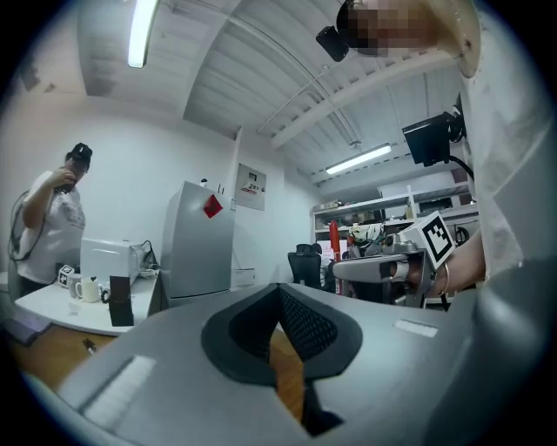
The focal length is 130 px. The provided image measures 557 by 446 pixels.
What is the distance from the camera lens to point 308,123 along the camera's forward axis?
1.633 meters

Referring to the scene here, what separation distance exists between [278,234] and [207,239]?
120.0cm

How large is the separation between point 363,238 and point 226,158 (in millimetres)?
2016

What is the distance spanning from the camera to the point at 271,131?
6.552 ft

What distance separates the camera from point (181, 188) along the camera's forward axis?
0.825 metres

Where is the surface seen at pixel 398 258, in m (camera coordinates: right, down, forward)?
(0.162, 0.049, 0.140)

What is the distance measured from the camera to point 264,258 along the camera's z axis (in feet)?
5.839

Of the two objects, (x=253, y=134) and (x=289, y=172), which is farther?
(x=289, y=172)

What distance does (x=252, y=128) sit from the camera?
6.270 ft

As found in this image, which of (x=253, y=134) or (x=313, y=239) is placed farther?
(x=313, y=239)

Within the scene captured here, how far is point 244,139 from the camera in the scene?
1794 millimetres

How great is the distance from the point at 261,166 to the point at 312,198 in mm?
1825

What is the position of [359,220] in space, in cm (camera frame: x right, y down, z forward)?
(167.0, -3.4, 250.8)

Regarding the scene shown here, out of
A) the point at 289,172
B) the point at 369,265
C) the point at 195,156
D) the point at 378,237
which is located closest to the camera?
the point at 369,265

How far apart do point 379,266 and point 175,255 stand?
3.421 feet

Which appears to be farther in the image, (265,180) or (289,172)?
(289,172)

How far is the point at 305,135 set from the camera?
207.3cm

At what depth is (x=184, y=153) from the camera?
4.512ft

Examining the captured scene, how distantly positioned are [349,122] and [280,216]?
193.2cm

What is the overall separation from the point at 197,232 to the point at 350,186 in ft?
11.479

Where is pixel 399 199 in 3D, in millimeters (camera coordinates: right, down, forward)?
(2258, -439, 1932)

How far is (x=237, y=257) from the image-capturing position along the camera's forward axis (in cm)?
149.5

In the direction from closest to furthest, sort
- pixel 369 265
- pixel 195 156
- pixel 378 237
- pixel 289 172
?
pixel 369 265 → pixel 378 237 → pixel 195 156 → pixel 289 172
